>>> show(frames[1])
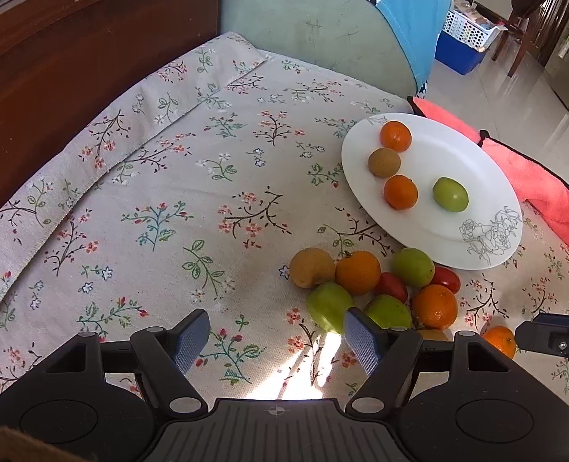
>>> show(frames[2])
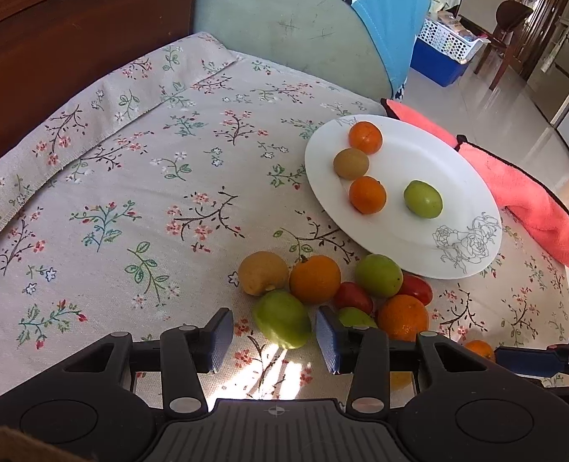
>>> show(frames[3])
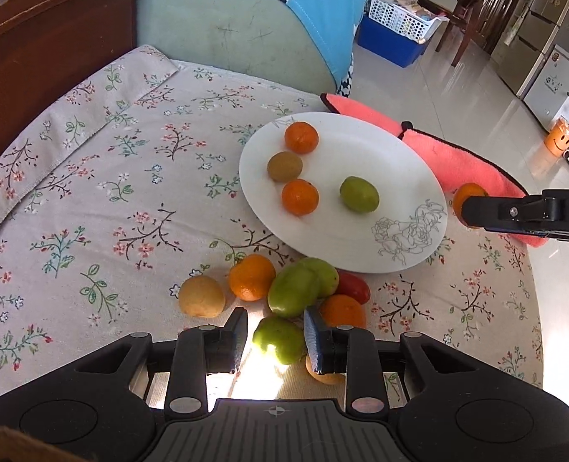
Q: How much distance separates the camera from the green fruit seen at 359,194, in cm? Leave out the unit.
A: 25.9
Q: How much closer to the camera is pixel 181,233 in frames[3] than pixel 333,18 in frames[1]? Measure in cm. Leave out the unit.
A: 12.4
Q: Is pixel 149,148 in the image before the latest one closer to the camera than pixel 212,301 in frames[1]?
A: no
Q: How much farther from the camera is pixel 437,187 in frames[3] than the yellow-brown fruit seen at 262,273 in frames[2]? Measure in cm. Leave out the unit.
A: 12.4
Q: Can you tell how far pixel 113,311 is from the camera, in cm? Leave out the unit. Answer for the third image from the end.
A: 18.3
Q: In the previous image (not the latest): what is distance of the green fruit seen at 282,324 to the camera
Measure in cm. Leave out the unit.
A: 16.1
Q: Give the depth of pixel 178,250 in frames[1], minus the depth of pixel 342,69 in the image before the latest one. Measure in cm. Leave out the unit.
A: -17.6
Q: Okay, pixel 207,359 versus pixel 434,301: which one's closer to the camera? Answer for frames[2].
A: pixel 207,359
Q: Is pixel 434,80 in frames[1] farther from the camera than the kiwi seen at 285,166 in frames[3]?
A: yes
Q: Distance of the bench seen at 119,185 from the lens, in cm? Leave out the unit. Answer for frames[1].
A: 24.6
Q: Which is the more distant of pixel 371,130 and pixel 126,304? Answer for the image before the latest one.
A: pixel 371,130
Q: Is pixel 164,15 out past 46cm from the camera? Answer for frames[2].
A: no
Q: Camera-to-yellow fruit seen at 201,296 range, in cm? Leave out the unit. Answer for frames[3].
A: 18.5
